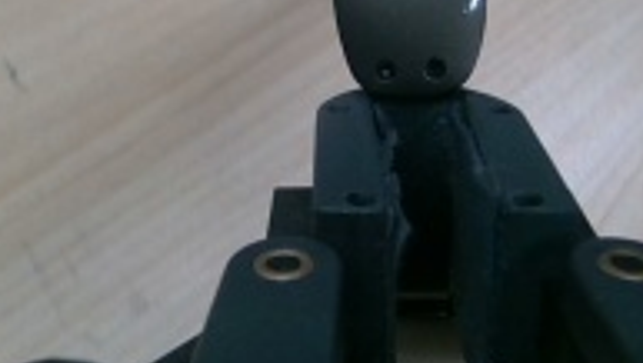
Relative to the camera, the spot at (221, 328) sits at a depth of 67 mm.
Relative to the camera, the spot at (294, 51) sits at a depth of 255 mm.
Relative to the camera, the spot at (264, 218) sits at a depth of 230 mm.
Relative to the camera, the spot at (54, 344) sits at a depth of 220 mm.
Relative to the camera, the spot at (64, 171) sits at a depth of 242 mm.
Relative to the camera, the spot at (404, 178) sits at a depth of 111 mm.
